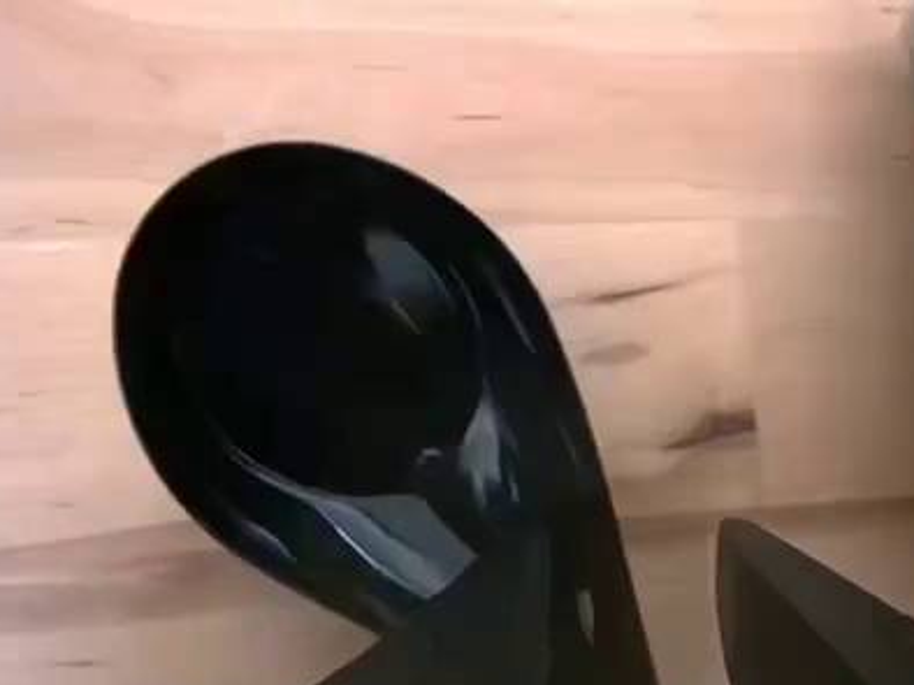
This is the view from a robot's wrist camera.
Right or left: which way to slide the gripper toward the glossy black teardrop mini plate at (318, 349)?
I'd say left.
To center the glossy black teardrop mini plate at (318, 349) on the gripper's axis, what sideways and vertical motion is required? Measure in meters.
The gripper should go 0.046 meters left and 0.028 meters up.
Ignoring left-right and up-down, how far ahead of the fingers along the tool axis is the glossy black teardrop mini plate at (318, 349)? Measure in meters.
That'd be 0.008 meters.
